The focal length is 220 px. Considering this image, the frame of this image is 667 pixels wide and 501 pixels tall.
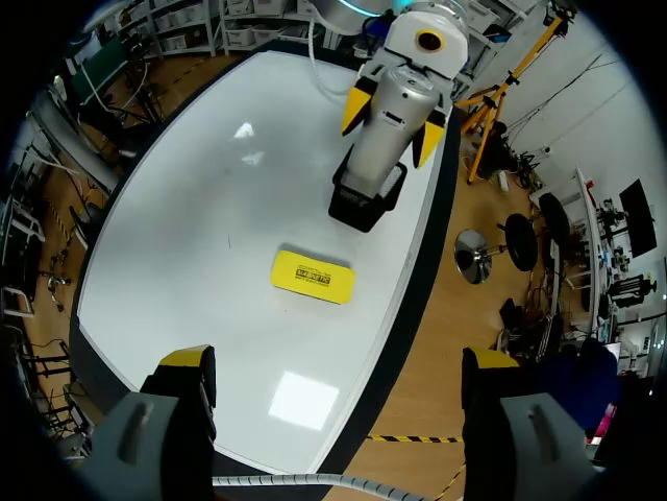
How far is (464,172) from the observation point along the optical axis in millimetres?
1486

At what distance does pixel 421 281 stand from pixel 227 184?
0.361m

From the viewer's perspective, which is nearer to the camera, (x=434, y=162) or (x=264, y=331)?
(x=264, y=331)

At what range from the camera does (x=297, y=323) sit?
0.969 ft

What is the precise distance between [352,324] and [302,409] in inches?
6.13

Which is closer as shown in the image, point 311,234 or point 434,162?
point 311,234

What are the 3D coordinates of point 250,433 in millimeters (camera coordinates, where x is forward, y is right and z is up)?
(240, -139, -280)

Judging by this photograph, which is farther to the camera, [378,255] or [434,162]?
[434,162]

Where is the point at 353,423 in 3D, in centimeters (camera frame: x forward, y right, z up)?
(27.6, 2.4, -26.7)

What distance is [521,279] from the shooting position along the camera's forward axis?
1.382 meters

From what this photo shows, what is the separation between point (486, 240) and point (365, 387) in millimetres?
1541

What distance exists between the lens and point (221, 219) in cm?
30.6

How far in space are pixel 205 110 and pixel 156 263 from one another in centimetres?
34.5

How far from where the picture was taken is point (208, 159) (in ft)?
1.056

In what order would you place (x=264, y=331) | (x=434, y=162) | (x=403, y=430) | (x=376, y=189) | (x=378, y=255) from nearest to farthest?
(x=376, y=189) < (x=264, y=331) < (x=378, y=255) < (x=434, y=162) < (x=403, y=430)

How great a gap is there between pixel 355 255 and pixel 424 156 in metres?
0.193

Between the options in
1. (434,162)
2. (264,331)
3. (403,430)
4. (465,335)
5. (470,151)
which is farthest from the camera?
(470,151)

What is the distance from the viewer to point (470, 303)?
4.052ft

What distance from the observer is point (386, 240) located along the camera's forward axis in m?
0.345

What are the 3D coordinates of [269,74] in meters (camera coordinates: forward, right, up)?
(0.394, -0.175, 0.456)

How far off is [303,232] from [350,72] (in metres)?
0.477

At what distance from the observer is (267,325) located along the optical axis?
287 millimetres

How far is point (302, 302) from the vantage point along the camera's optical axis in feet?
0.995
